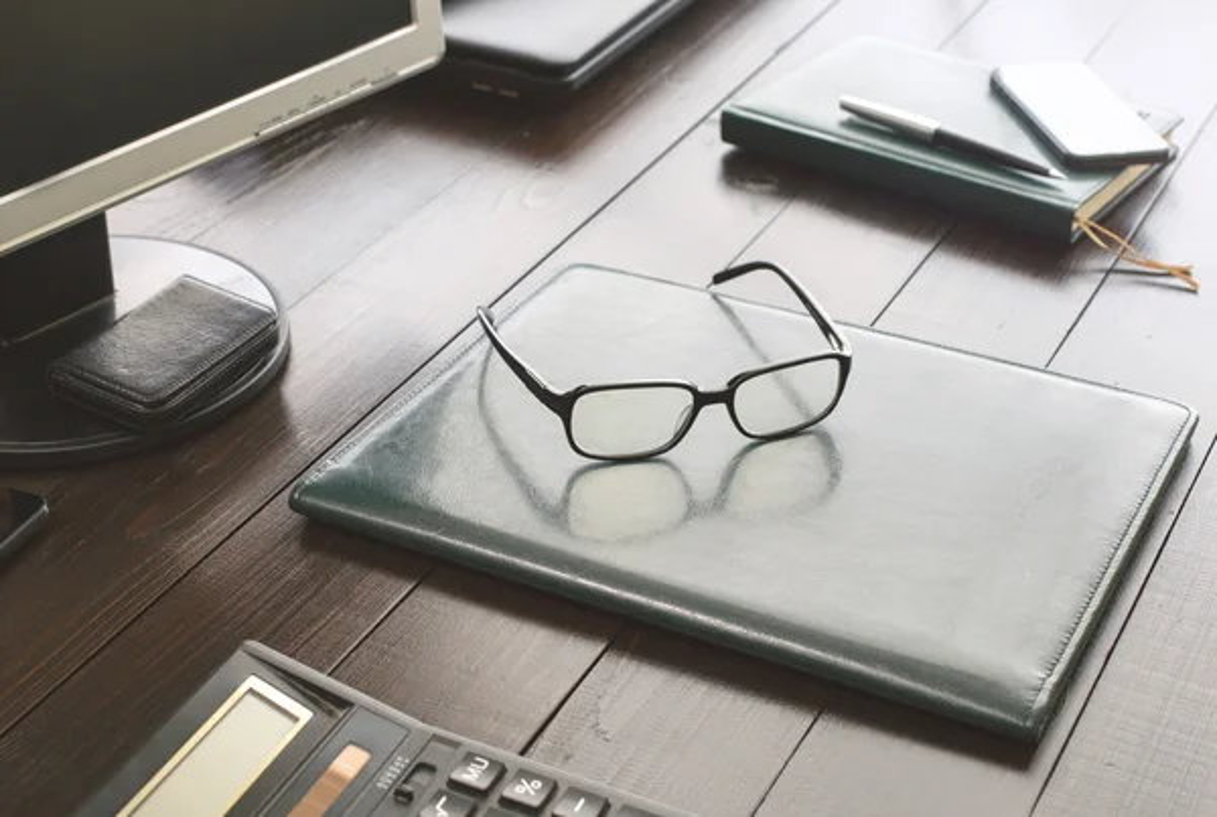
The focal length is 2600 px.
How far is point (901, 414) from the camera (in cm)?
120.2
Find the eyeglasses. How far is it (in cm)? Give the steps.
Position in the image: (680, 400)
Edges: (554, 412), (846, 372)
Apparent size = √((846 − 554)² + (412 − 372)²) = 295 px
Physical size ≈ 13.7 cm
Distance = focal length × physical size ÷ apparent size = 2600 × 13.7 ÷ 295 = 120.7 cm
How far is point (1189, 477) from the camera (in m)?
1.198
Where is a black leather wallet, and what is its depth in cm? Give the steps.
Position in the image: (167, 355)
Edges: (59, 396), (274, 313)
Apparent size = √((274 − 59)² + (396 − 313)²) = 230 px
Physical size ≈ 11.0 cm
Distance = focal length × physical size ÷ apparent size = 2600 × 11.0 ÷ 230 = 124.3 cm
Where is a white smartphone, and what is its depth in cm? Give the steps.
Position in the image: (1080, 116)
Edges: (996, 69), (1165, 161)
Apparent size = √((1165 − 996)² + (161 − 69)²) = 192 px
Physical size ≈ 10.5 cm
Distance = focal length × physical size ÷ apparent size = 2600 × 10.5 ÷ 192 = 142.2 cm
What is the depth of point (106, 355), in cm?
123.9
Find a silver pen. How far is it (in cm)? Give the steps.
Position in the image: (940, 136)
Edges: (840, 100), (1063, 177)
Apparent size = √((1063 − 840)² + (177 − 100)²) = 236 px
Physical size ≈ 12.9 cm
Distance = focal length × physical size ÷ apparent size = 2600 × 12.9 ÷ 236 = 142.1 cm
